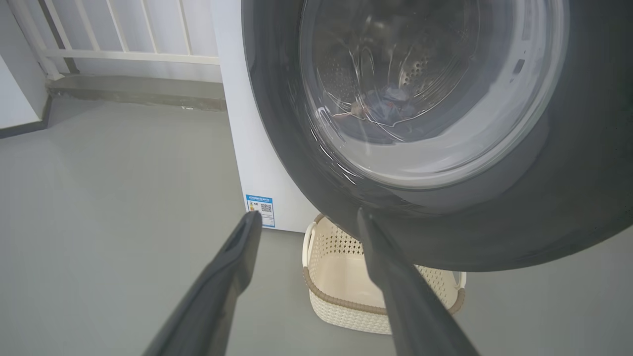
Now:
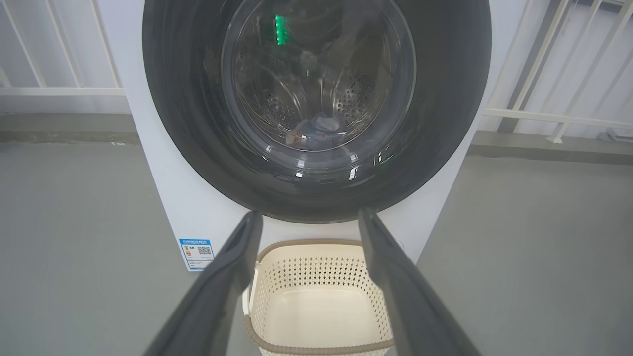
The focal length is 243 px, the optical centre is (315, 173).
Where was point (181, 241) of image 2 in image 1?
[247, 197]
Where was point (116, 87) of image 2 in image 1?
[188, 55]
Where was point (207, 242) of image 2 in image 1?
[270, 200]
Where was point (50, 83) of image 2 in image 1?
[131, 48]
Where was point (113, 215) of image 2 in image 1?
[184, 170]
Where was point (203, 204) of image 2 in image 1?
[270, 164]
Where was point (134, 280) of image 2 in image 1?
[202, 227]
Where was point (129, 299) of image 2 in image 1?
[199, 242]
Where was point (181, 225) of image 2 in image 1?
[248, 182]
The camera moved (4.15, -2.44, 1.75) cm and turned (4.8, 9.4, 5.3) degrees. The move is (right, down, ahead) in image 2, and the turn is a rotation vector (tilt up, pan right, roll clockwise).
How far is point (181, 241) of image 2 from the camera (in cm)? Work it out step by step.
In image 1: (247, 197)
Lens distortion: small
Without the rotation = (247, 197) rotated by (-4.8, -9.4, -5.3) degrees = (204, 229)
Parallax in x = 204 − 181 = 23 px
Pixels from centre = 204 − 315 = -111 px
Depth = (focal length × move right − pixels from centre × move ahead) ÷ parallax = (243 × 4.15 − (-111) × 1.75) ÷ 23 = (1008.45 − (-194.25)) ÷ 23 = 1202.7 ÷ 23 = 52.3 cm
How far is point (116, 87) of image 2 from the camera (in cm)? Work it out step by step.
In image 1: (188, 55)
Lens distortion: too large to triangulate
Estimated depth ≈ 94.1 cm
